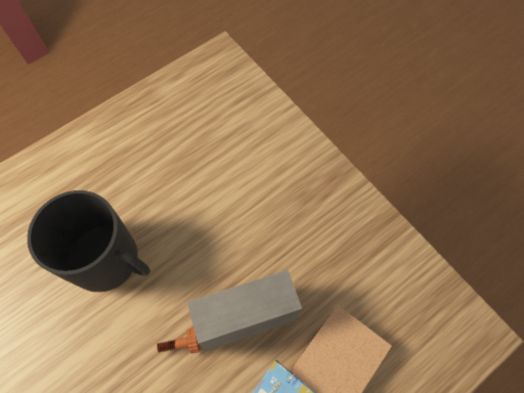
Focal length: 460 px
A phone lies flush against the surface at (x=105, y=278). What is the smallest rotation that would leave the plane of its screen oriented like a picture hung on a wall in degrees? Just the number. 2
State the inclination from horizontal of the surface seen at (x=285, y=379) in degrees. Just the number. 21
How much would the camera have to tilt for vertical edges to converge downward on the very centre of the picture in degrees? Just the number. 23
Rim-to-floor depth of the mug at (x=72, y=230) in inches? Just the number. 4.1
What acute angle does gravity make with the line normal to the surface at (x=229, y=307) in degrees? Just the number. 0
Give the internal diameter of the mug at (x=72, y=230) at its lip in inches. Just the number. 3.6
